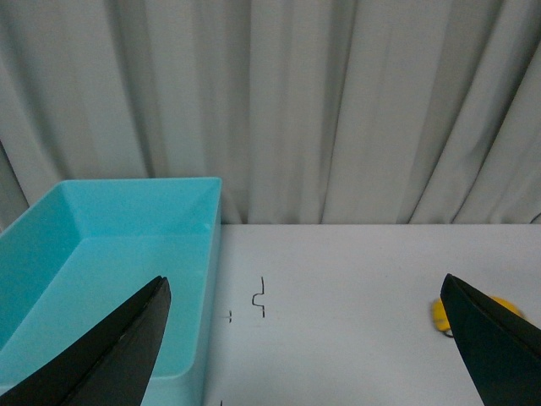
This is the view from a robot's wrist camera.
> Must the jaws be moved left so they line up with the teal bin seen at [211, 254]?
Yep
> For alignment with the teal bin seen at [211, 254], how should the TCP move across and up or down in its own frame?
3 inches left; 7 inches down.
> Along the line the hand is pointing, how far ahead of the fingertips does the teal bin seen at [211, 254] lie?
About 9 inches.
